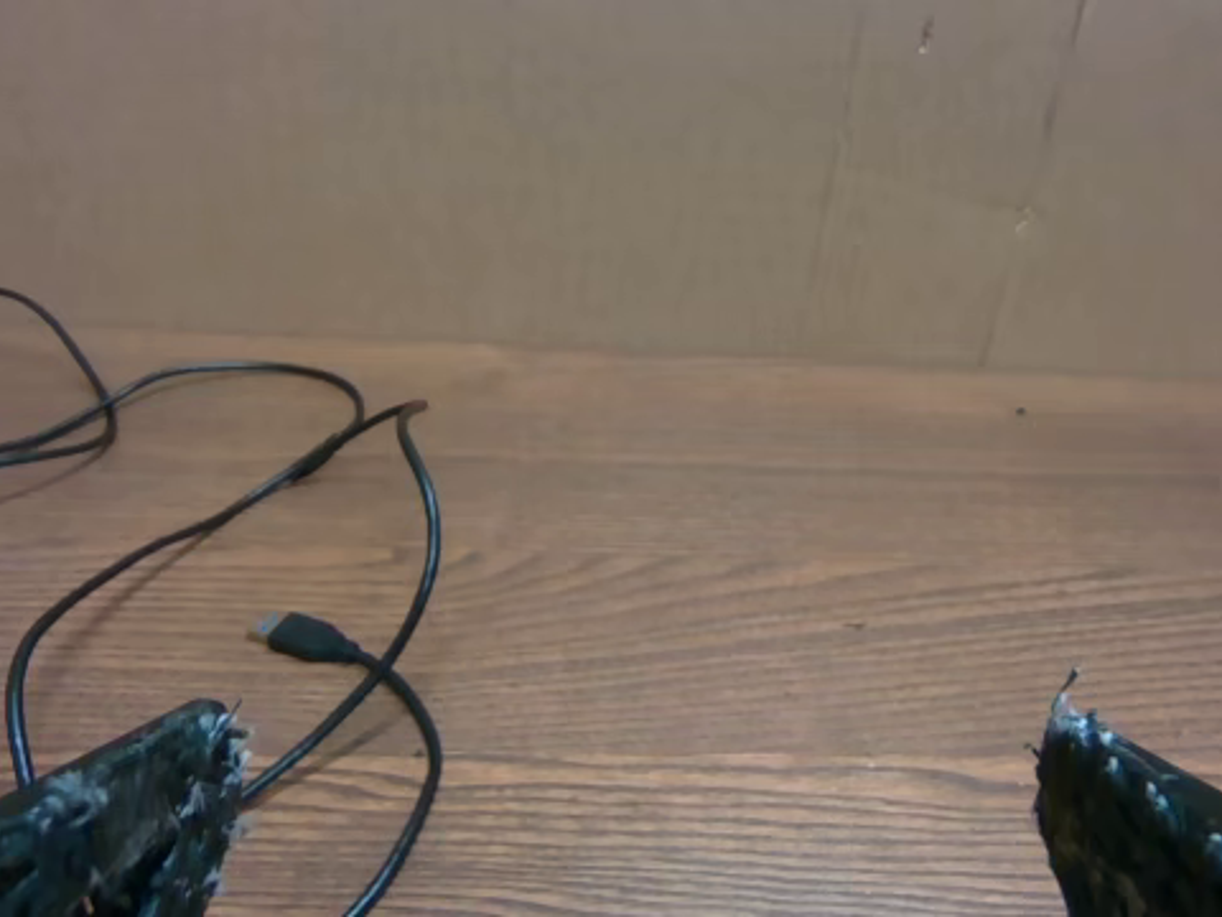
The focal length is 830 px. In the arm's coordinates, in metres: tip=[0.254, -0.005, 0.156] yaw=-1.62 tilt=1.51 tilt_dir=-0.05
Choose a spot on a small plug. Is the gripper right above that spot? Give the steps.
Small plug: at (296, 635)
Where the gripper would land: below the picture
Offset right in the picture ~ -0.131 m
Offset up in the picture ~ 0.186 m
Picture right, in the arm's axes = (cos(yaw), sin(yaw)) = (cos(-1.62), sin(-1.62)) = (-0.049, -0.999)
Picture up, in the arm's axes = (-sin(yaw), cos(yaw)) = (0.999, -0.049)
Move = offset right * picture right + offset up * picture up = -0.131 * (-0.049, -0.999) + 0.186 * (0.999, -0.049) = (0.192, 0.122) m
Goal = tip + move = (0.254, -0.005) + (0.192, 0.122) = (0.446, 0.117) m
Length of the move = sqrt(0.192**2 + 0.122**2) = 0.227 m
Lined up (within 0.02 m)? 0.227 >= 0.02, so no
